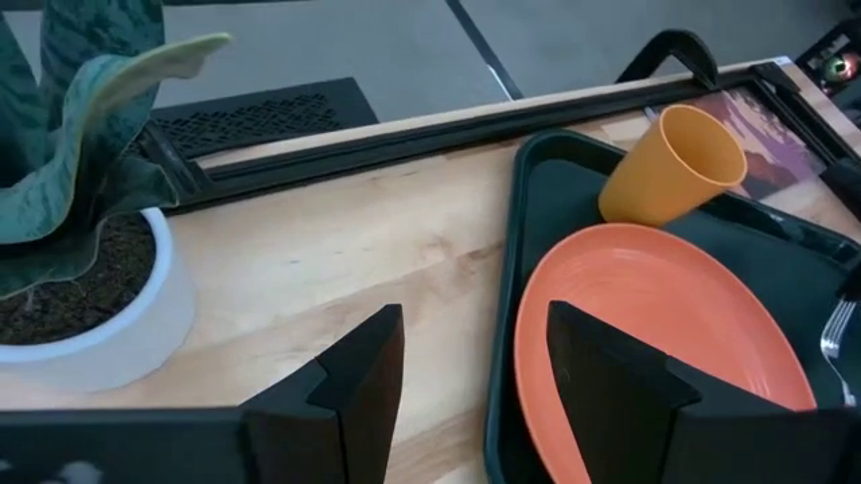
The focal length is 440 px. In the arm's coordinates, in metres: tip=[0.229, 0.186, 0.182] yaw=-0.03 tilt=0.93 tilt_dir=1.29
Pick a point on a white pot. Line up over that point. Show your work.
White pot: pixel (81, 309)
Going straight down, the gripper lands at: (353, 431)
Gap right in the picture ≈ -0.134 m
Gap up in the picture ≈ 0.033 m
Picture right, in the arm's axes = (cos(yaw), sin(yaw)) = (cos(-0.03), sin(-0.03)) = (1.000, -0.030)
Picture up, in the arm's axes = (-sin(yaw), cos(yaw)) = (0.030, 1.000)
Move = gap right × picture right + gap up × picture up = -0.134 × (1.000, -0.030) + 0.033 × (0.030, 1.000) = (-0.133, 0.037) m
New position = tip + move = (0.229, 0.186) + (-0.133, 0.037) = (0.096, 0.223) m
Length of the move = √((-0.133)² + 0.037²) = 0.138 m
Lined up before moving (within 0.02 m)? 0.138 ≥ 0.02, so no
